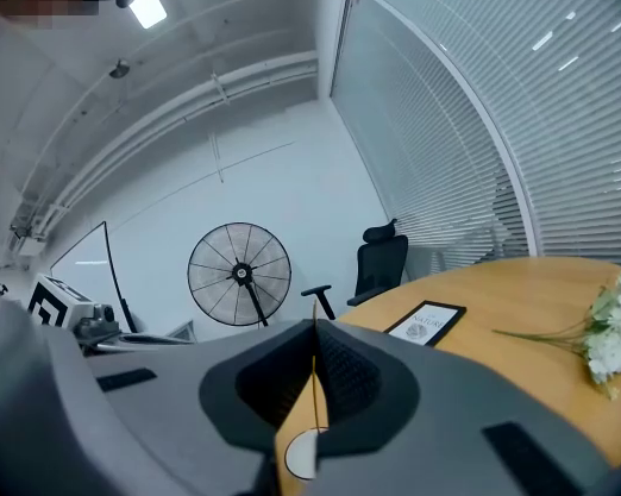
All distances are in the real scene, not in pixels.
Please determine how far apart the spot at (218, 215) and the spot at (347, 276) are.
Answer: Approximately 55 in
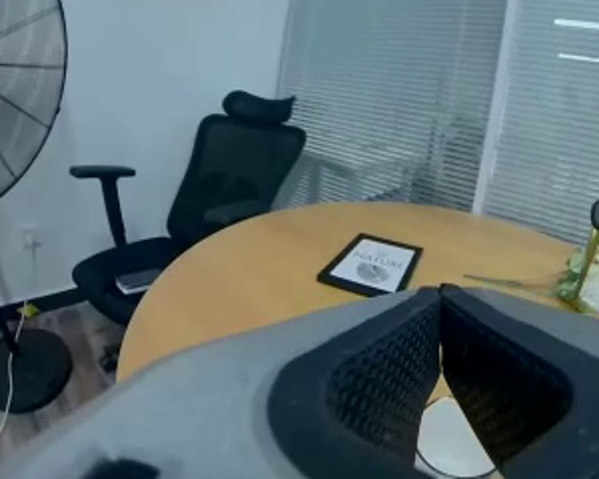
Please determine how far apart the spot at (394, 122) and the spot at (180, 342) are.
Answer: Approximately 37 in
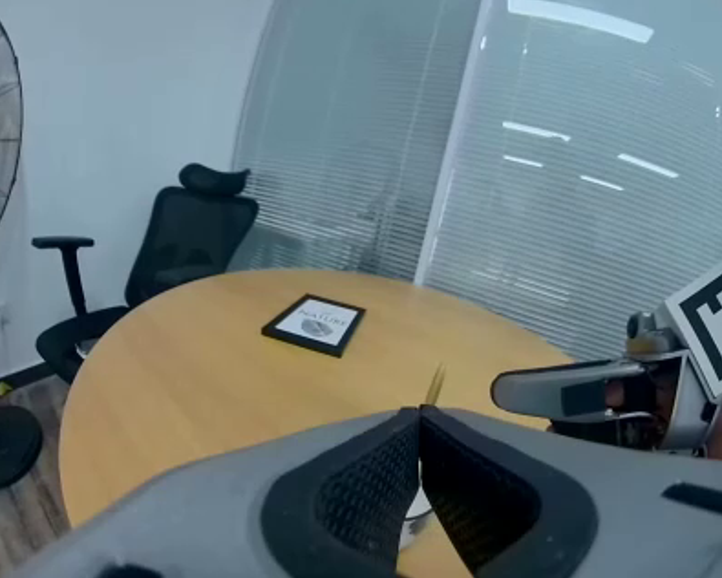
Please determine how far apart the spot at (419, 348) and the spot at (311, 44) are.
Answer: Approximately 52 in
